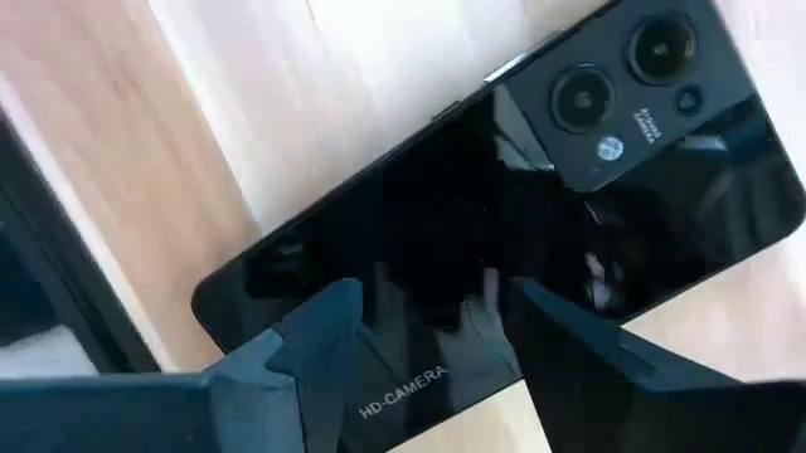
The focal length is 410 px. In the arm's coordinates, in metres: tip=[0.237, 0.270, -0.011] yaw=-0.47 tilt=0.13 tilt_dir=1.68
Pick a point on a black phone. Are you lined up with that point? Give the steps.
Black phone: at (597, 181)
Spot straight below the gripper: (442, 294)
Gap right in the picture: about 0.039 m
Gap up in the picture: about 0.031 m
Picture right, in the arm's axes = (cos(yaw), sin(yaw)) = (cos(-0.47), sin(-0.47)) = (0.892, -0.453)
Picture up, in the arm's axes = (-sin(yaw), cos(yaw)) = (0.453, 0.892)
Move = gap right * picture right + gap up * picture up = 0.039 * (0.892, -0.453) + 0.031 * (0.453, 0.892) = (0.049, 0.010) m
Goal = tip + move = (0.237, 0.270) + (0.049, 0.010) = (0.286, 0.280) m
Distance to move = sqrt(0.049^2 + 0.010^2) = 0.050 m
Lined up (within 0.02 m)? 0.050 >= 0.02, so no
